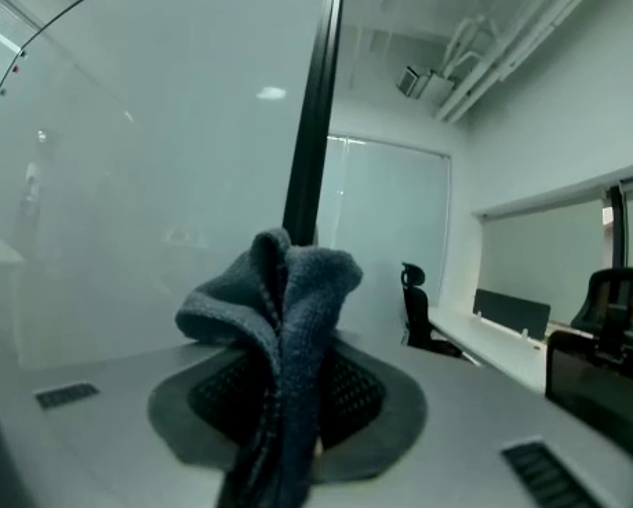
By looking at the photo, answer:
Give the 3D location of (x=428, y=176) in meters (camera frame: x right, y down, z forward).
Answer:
(1.210, -0.793, 2.021)

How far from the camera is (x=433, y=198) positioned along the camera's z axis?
2.036 metres

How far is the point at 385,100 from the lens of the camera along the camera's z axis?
195.2cm

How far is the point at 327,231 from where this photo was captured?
2.098 metres

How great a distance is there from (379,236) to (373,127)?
46.21 inches

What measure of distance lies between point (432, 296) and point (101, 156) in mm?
2492

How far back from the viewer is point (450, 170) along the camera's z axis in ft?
6.527

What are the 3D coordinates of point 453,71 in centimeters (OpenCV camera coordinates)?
(144.1, -173.5, 143.9)

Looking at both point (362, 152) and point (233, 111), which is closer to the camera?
point (233, 111)

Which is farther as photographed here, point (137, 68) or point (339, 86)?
point (339, 86)

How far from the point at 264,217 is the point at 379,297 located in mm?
2141

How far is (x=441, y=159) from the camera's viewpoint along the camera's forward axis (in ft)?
6.559

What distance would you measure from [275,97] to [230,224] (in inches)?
4.28

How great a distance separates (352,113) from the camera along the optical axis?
77.62 inches

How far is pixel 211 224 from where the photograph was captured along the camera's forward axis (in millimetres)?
138

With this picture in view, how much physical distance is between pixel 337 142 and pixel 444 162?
121.1cm

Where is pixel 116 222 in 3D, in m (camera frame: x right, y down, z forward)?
(-0.171, -0.022, 0.131)

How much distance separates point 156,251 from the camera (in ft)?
0.447

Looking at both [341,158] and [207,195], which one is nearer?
[207,195]

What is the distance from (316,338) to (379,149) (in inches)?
92.19

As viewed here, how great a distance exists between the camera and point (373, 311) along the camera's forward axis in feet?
6.982
